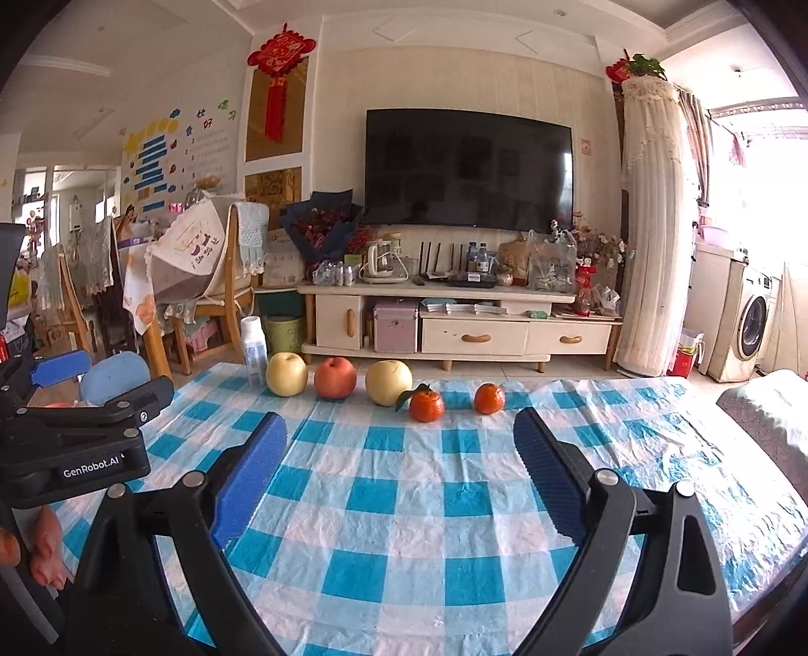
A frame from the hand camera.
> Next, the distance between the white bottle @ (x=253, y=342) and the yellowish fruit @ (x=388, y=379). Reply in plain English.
It comes to 26.4 centimetres.
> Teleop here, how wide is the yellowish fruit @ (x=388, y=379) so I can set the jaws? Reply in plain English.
It measures about 8.1 centimetres.
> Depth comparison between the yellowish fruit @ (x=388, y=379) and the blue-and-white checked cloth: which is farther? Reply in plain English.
The yellowish fruit is the more distant one.
